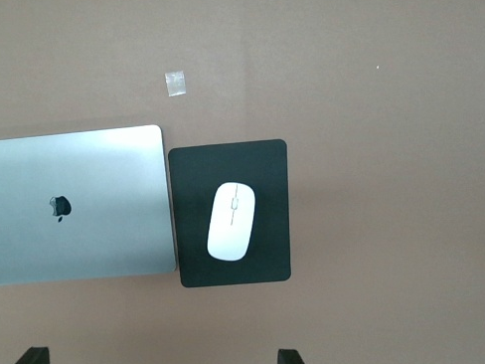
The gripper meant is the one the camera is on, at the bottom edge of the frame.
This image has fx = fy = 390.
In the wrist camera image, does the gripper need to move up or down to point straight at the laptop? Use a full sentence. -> In the wrist camera image, pointing straight at the laptop requires the gripper to move up.
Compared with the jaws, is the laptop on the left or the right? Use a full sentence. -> In this image, the laptop sits on the gripper's left.
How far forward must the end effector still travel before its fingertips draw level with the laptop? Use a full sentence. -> Moving straight along its axis, the tool tip reaches the level of the laptop after 38.2 centimeters.
